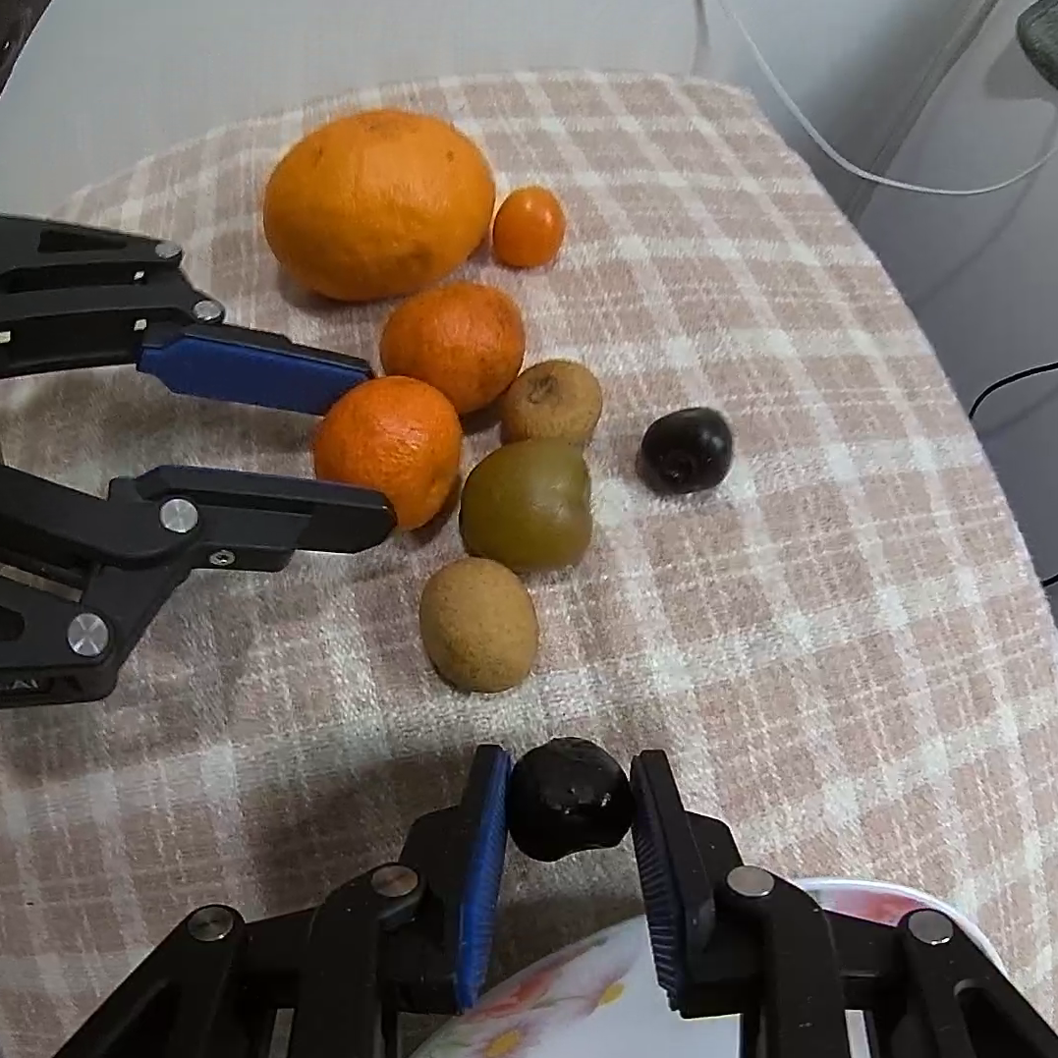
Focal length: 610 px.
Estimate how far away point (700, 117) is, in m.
0.224
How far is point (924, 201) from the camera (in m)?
0.312
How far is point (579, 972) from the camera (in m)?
0.104
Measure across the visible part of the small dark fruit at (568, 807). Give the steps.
Physical size ~ 2.3 cm
Edges: (552, 739), (580, 852)
Apparent size = sqrt((580 - 552)**2 + (852 - 739)**2) = 116 px
